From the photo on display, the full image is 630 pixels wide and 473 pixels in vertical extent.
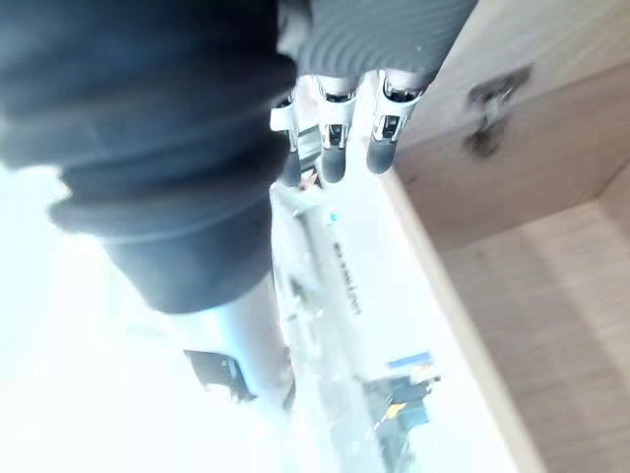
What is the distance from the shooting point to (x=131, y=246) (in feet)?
0.201

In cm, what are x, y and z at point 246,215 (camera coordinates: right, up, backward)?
(-1.2, 0.7, -6.2)

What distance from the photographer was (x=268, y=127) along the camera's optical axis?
0.055 m

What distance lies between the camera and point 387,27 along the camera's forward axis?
6.1 cm

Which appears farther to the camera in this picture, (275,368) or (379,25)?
(275,368)

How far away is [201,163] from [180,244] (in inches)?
0.79

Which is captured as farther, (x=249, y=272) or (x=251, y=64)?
(x=249, y=272)

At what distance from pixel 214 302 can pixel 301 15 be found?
78mm

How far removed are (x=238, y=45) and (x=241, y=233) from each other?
0.111ft

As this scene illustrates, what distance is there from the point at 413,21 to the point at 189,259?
6.9cm

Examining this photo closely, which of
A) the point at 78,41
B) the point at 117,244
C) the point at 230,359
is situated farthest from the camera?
the point at 230,359

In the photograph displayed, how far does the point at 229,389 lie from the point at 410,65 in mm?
112

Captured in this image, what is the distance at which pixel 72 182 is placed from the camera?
0.171 feet

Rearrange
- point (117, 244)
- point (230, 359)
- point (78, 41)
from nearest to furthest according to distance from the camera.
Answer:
point (78, 41) < point (117, 244) < point (230, 359)

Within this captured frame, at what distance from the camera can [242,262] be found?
7.1cm

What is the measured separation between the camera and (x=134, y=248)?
0.202ft

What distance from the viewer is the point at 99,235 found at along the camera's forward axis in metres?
0.057

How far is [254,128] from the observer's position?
0.172ft

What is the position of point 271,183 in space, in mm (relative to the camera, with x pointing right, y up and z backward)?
(-7, 13, -61)

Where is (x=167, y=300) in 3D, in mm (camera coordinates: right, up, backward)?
(-35, -13, -74)

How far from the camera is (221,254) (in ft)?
0.219

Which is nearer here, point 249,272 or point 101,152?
point 101,152
